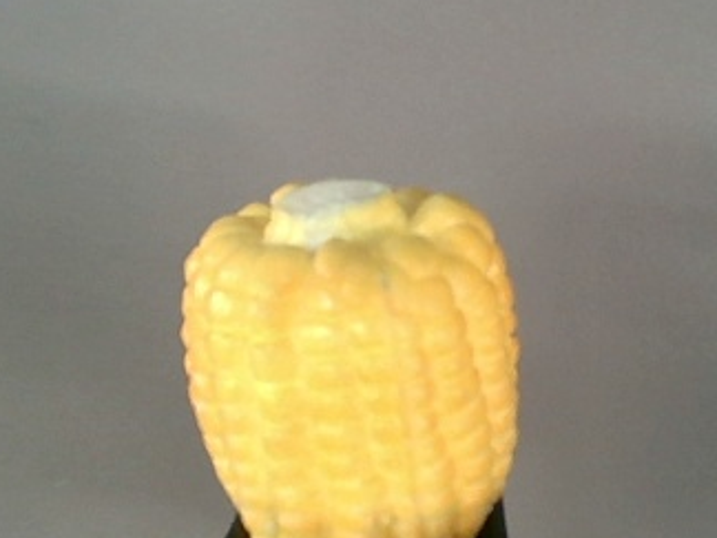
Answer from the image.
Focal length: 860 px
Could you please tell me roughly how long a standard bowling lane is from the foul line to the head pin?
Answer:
About 18 metres (60 feet)
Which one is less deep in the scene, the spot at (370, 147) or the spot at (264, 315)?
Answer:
spot at (264, 315)
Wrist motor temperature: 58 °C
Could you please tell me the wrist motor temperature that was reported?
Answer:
58 °C
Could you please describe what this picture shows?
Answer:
The picture shows a yellow ear of corn, possibly a toy, with its pale, flat end near the top, in front of a plain grey background.
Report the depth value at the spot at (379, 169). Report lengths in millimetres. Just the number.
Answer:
303
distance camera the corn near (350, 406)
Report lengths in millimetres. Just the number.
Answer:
111
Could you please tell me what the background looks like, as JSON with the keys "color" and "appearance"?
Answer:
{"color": "grey", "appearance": "plain"}
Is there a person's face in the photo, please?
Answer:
No, there is no face in the photo.
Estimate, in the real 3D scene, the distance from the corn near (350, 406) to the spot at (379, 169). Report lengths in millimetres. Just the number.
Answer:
199
